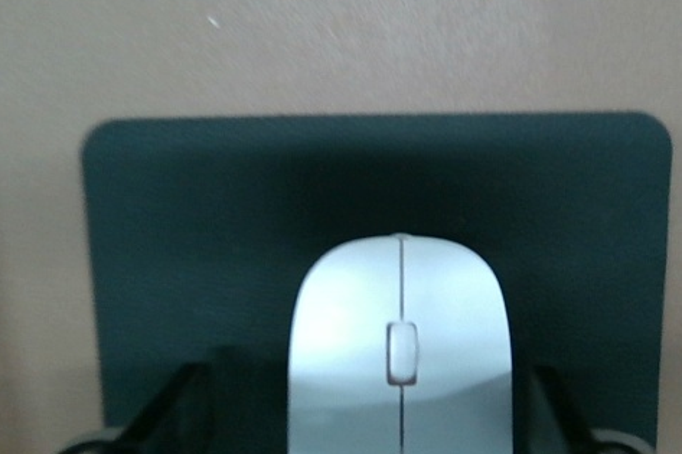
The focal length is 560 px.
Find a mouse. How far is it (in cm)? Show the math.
Position in the image: (398, 339)
Opposite edges: (289, 371), (511, 371)
Size in pixels = 511 - 289 = 222 px
True size ≈ 5.7 cm
Distance from the camera = focal length · true size / size in pixels = 560 · 5.7 / 222 = 14.4 cm
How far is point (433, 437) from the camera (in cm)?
14.0
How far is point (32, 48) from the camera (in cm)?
14.7
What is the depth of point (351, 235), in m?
0.15
